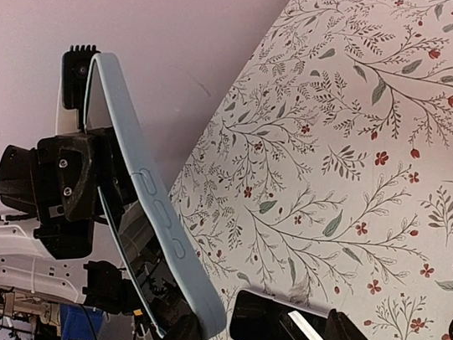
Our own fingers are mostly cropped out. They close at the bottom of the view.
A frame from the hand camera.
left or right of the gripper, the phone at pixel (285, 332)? right
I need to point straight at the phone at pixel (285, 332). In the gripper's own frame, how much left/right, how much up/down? 2.8 centimetres right, then 18.4 centimetres down
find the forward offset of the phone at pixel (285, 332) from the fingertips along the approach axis 12.6 centimetres
